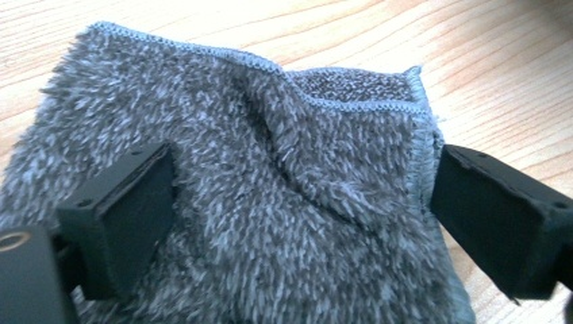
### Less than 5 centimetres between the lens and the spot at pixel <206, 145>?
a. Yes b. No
b. No

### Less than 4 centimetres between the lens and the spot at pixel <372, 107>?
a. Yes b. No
b. No

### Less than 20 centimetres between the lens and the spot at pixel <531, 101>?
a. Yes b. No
a. Yes

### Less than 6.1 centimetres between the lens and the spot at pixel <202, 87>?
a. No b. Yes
a. No

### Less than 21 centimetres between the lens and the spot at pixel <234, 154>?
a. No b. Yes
b. Yes

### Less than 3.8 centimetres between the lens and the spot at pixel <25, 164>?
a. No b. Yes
a. No

